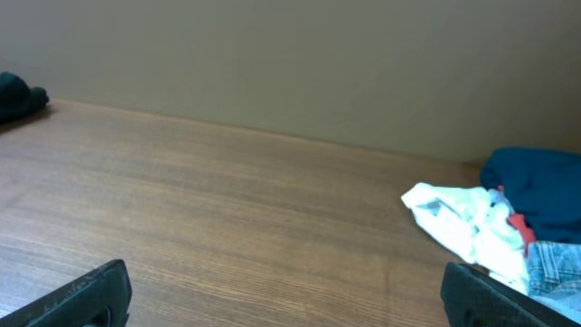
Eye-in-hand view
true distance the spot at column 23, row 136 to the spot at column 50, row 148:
7cm
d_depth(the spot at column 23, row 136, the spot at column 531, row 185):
9cm
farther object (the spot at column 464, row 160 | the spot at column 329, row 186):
the spot at column 464, row 160
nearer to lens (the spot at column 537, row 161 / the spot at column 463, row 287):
the spot at column 463, row 287
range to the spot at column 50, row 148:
51cm
